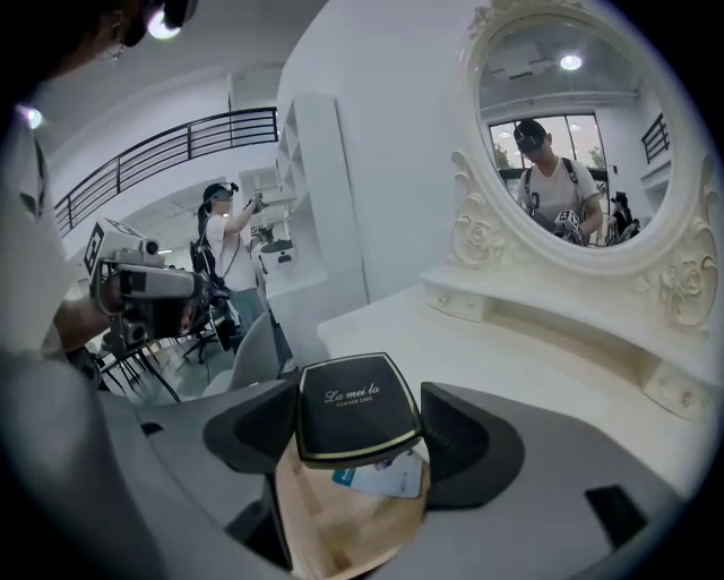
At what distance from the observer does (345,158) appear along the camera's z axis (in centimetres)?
82.9

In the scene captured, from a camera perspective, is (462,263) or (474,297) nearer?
(474,297)

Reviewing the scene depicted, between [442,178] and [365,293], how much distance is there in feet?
2.700

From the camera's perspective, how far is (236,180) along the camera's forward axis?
2003mm

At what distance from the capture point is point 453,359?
0.906 ft

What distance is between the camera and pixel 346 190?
0.893 meters

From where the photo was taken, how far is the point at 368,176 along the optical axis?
742 millimetres

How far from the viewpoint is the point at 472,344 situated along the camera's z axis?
11.68 inches

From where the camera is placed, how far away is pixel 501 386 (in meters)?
0.197

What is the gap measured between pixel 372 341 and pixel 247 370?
1.267 feet

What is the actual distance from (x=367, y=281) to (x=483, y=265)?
0.765 metres

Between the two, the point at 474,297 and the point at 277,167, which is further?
the point at 277,167

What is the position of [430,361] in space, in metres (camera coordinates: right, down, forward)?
(0.129, 0.117, 0.285)

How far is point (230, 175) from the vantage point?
75.79 inches

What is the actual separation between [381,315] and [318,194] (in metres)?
0.758

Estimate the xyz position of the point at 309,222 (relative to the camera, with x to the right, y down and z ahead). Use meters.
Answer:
(-0.449, -0.674, 1.447)

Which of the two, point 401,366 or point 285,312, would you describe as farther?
point 285,312

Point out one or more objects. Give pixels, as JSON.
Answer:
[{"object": "drawer", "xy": [328, 527]}, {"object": "black square powder compact", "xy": [354, 406]}, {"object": "oval mirror", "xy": [571, 125]}]
